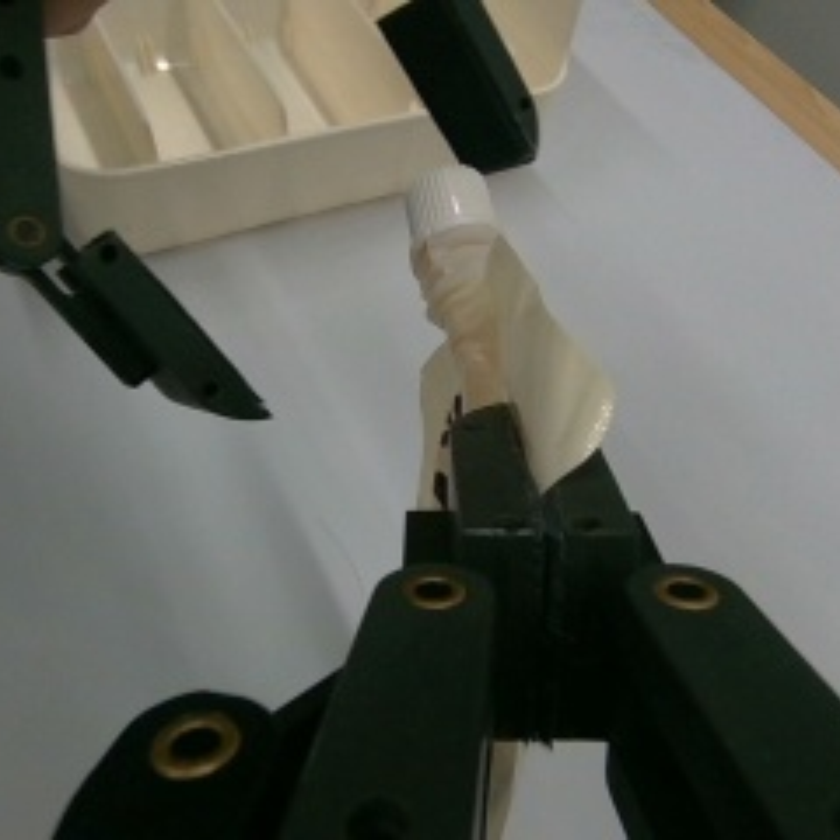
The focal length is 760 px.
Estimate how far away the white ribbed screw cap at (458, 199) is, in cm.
14.5
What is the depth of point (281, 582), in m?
0.240
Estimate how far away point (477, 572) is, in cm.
8.1
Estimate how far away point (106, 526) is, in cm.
24.3
